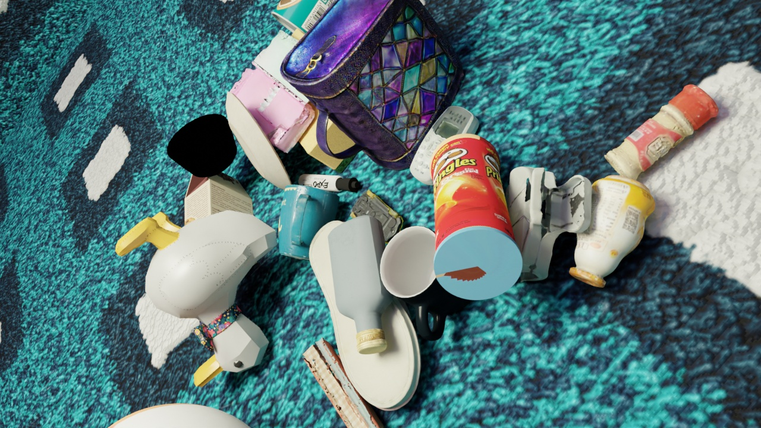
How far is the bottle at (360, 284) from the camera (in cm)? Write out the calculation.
Edges: (353, 217), (370, 354)
Actual size ≈ 16.6 cm
Size in pixels = √((370 − 353)² + (354 − 217)²) = 138 px
Focal length ≈ 550 px
Distance from the camera = focal length × actual size ÷ size in pixels = 550 × 16.6 ÷ 138 = 66.2 cm
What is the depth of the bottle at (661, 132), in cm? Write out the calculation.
Edges: (616, 172), (707, 94)
Actual size ≈ 12.3 cm
Size in pixels = √((707 − 616)² + (172 − 94)²) = 120 px
Distance from the camera = focal length × actual size ÷ size in pixels = 550 × 12.3 ÷ 120 = 56.4 cm
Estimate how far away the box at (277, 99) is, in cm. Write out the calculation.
Edges: (297, 40), (241, 102)
Actual size ≈ 13.9 cm
Size in pixels = √((297 − 241)² + (102 − 40)²) = 84 px
Distance from the camera = focal length × actual size ÷ size in pixels = 550 × 13.9 ÷ 84 = 91.0 cm
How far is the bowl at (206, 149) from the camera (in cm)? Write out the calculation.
Edges: (166, 147), (236, 147)
Actual size ≈ 12.1 cm
Size in pixels = 236 − 166 = 70 px
Distance from the camera = focal length × actual size ÷ size in pixels = 550 × 12.1 ÷ 70 = 95.1 cm
